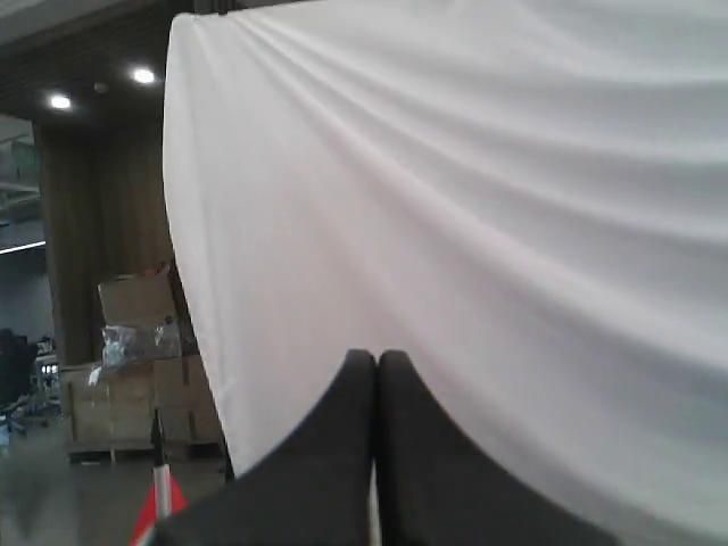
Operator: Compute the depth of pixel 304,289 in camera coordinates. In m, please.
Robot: 1.271 m
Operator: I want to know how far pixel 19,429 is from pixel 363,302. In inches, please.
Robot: 174.1 in
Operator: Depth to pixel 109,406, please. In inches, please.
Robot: 146.8 in
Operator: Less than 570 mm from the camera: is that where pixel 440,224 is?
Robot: No
